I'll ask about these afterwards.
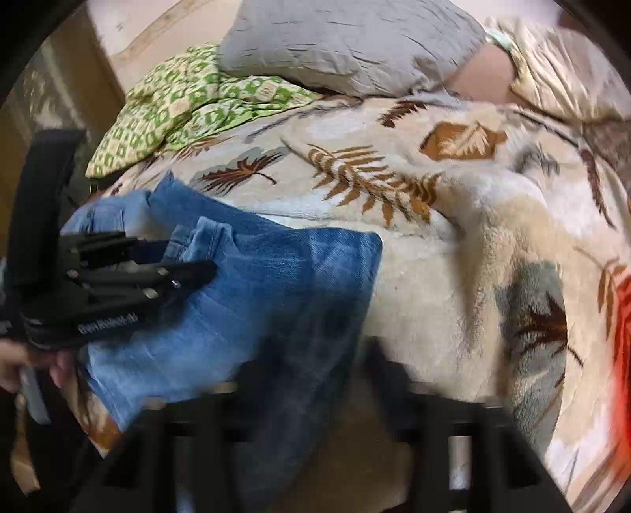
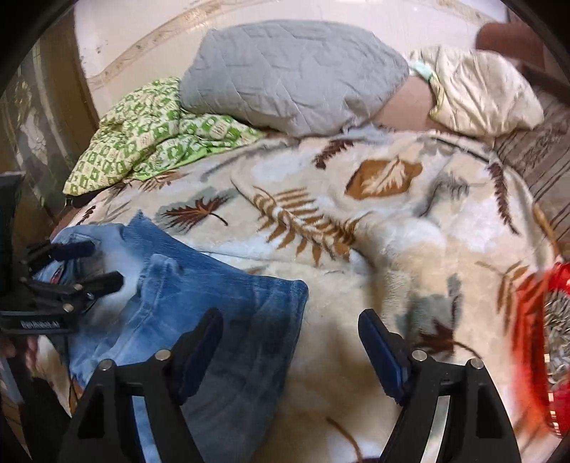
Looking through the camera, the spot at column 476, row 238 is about 19.3 centimeters away.
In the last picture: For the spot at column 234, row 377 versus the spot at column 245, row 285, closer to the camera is the spot at column 234, row 377.
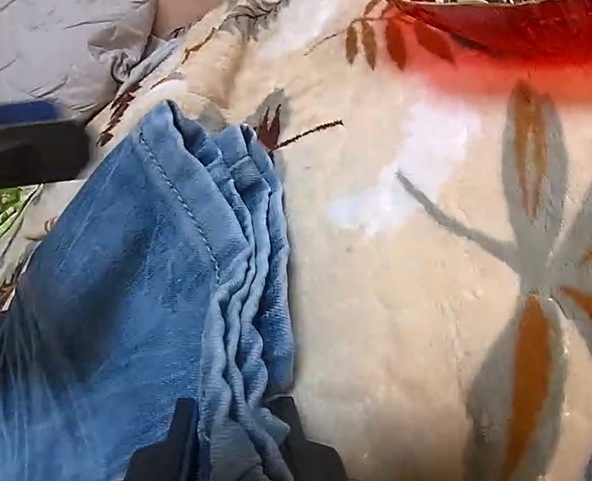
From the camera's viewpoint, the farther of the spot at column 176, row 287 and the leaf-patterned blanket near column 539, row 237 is the spot at column 176, row 287.
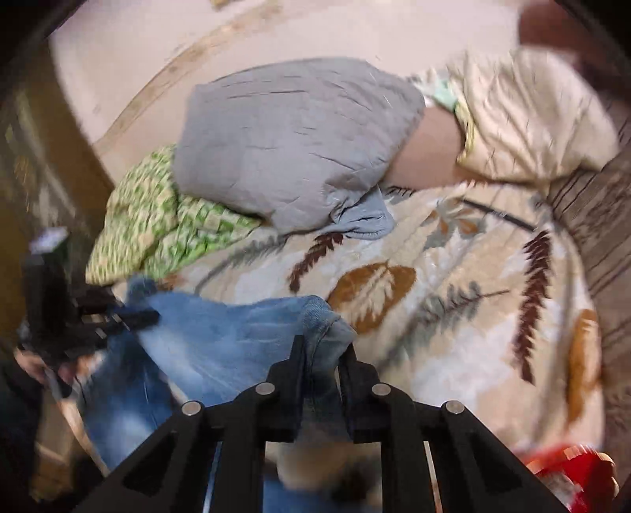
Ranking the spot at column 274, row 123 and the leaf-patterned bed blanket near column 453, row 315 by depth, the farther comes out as the spot at column 274, row 123.
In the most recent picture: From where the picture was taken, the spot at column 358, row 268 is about 33.8 centimeters away.
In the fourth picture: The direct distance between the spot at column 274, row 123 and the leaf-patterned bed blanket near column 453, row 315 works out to 41.5 centimeters.
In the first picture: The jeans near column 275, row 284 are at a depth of 12.6 centimeters.
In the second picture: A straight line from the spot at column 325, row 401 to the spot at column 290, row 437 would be 3.6 centimeters long.
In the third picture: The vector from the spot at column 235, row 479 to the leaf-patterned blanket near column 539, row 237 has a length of 10.6 centimeters.
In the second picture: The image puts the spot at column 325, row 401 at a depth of 12.2 centimeters.
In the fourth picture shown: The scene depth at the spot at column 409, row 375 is 21.9 centimeters.
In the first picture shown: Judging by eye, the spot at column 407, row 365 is 11.2 centimeters from the camera.
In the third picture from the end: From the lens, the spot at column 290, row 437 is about 10.7 centimeters away.
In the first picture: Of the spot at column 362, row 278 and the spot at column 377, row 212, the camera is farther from the spot at column 377, row 212.
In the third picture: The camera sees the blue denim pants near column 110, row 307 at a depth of 16.0 centimeters.
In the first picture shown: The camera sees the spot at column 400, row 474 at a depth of 8.0 centimeters.
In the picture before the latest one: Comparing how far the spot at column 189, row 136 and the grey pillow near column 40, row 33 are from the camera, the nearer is the spot at column 189, row 136.
